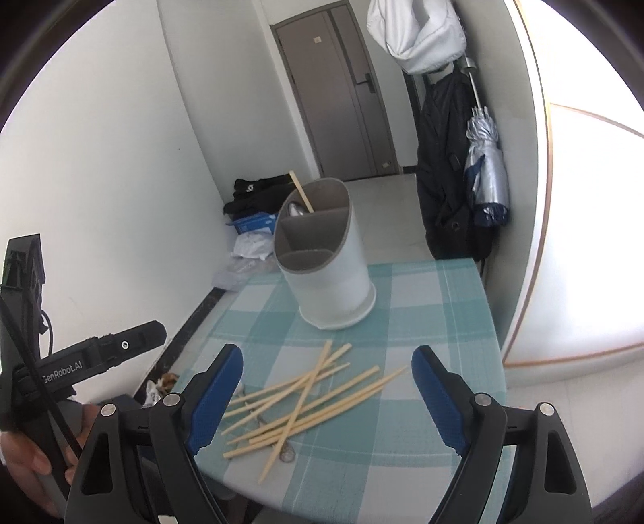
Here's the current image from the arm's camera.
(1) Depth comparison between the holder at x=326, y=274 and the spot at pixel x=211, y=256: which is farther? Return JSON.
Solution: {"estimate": "spot at pixel x=211, y=256"}
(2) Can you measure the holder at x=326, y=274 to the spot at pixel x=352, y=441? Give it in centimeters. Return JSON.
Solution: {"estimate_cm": 17.9}
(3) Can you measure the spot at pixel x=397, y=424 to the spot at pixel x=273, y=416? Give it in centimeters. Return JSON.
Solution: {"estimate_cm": 13.7}
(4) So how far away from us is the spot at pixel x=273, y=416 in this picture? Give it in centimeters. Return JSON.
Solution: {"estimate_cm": 24.6}
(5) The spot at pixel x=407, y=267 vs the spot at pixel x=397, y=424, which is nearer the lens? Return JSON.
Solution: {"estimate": "spot at pixel x=397, y=424"}
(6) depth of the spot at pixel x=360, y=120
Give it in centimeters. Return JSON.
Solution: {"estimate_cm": 205.2}
